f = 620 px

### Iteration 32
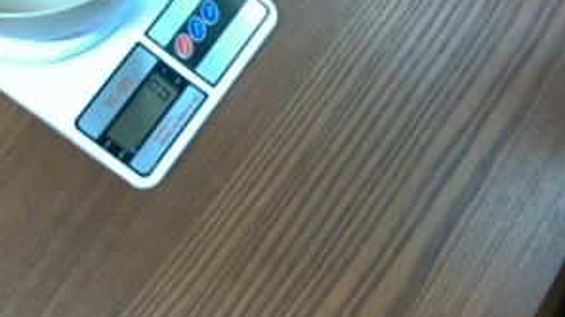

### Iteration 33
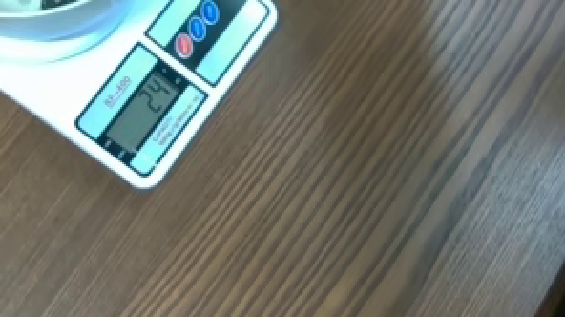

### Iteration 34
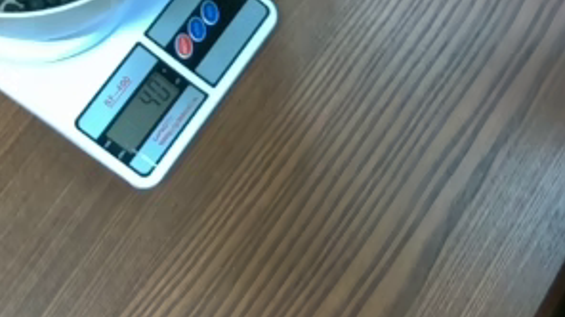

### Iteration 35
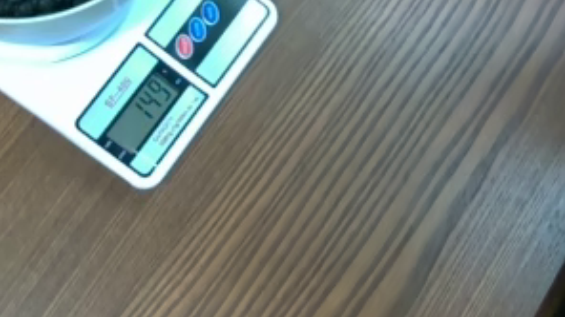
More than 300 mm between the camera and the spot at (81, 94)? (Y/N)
Y.
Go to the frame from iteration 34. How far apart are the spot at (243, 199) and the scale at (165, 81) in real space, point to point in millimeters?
89
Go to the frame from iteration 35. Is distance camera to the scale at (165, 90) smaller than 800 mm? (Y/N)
Y.
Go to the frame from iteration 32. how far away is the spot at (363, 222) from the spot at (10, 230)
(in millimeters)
223
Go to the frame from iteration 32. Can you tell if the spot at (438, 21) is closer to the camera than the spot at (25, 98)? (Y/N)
N.
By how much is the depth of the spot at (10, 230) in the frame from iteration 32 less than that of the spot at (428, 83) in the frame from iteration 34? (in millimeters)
88
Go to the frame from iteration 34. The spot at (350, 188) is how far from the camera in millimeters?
414
